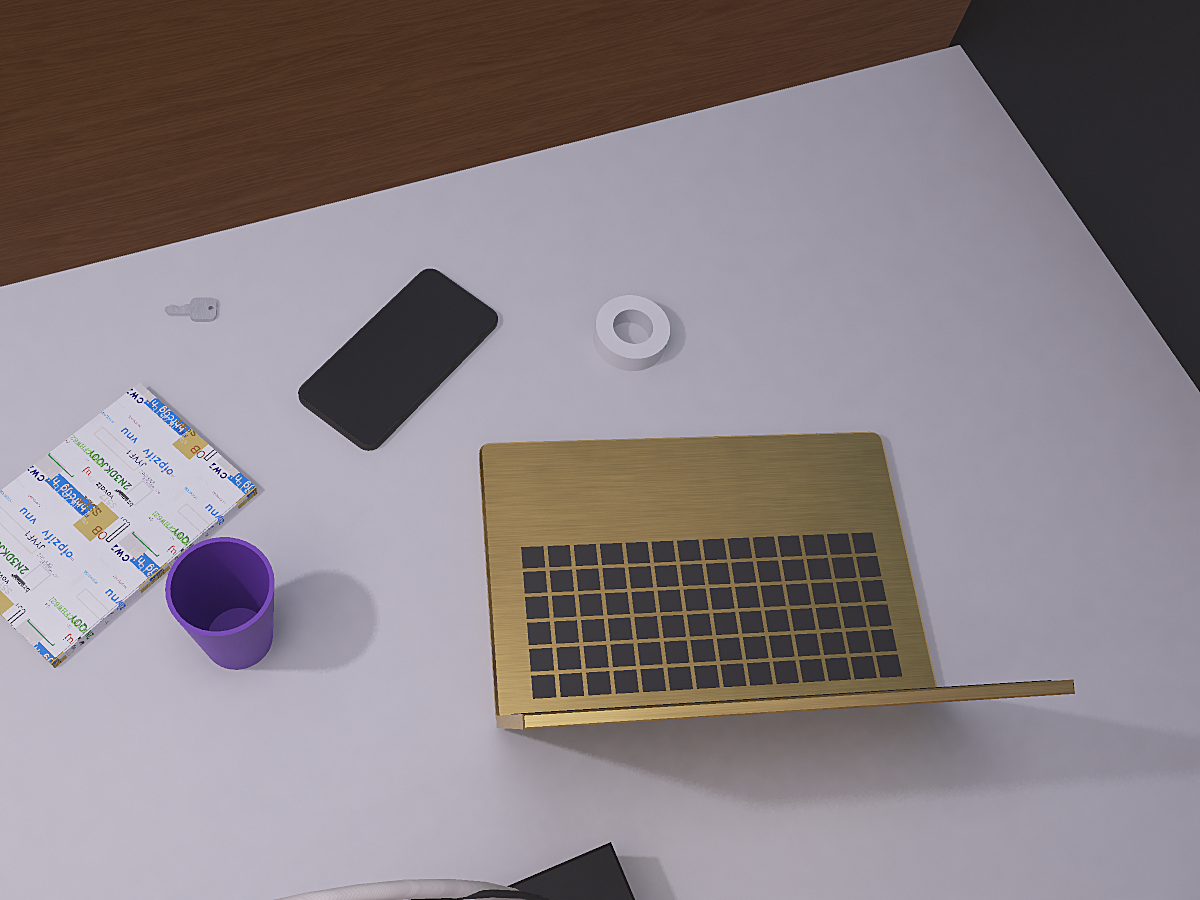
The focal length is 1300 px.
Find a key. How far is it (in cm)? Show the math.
Pixel: (196, 309)
Edges: (165, 309), (216, 309)
Apparent size = 216 − 165 = 51 px
Actual size ≈ 3.7 cm
Distance from the camera = focal length × actual size / apparent size = 1300 × 3.7 / 51 = 94.3 cm
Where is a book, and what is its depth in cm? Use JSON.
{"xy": [107, 520], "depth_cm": 90.3}
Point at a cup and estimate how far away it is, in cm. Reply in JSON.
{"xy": [224, 600], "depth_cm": 87.9}
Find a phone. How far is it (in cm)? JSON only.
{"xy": [398, 359], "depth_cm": 99.4}
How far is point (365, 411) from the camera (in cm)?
97.0
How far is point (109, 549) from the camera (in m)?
0.894
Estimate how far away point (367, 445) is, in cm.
95.8
